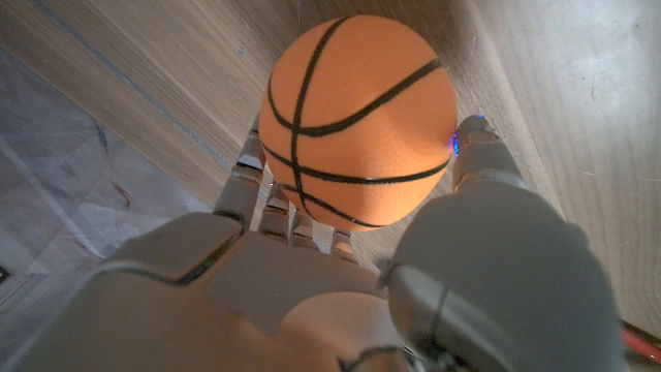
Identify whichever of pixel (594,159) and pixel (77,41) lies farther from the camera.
pixel (77,41)

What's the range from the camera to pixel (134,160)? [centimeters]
51.5 cm

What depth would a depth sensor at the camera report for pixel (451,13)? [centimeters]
13.4 cm

